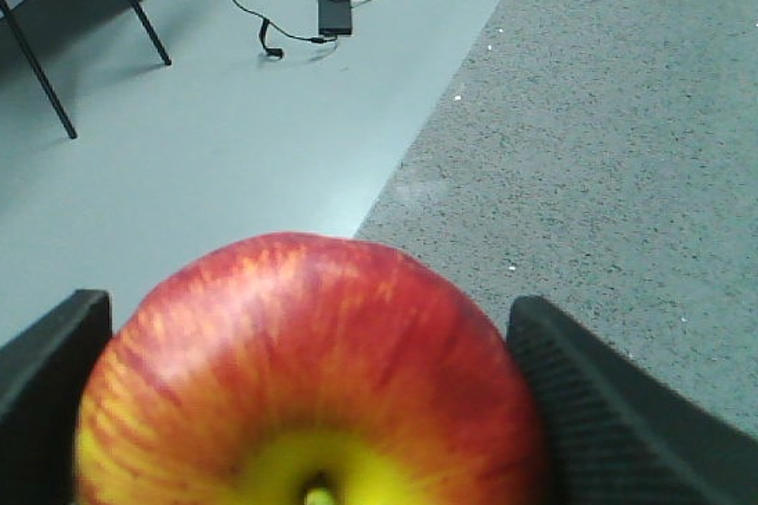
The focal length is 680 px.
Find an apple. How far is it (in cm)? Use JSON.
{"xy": [302, 379], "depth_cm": 9.1}
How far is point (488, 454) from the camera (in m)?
0.089
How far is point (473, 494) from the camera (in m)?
0.087
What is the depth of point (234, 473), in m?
0.088
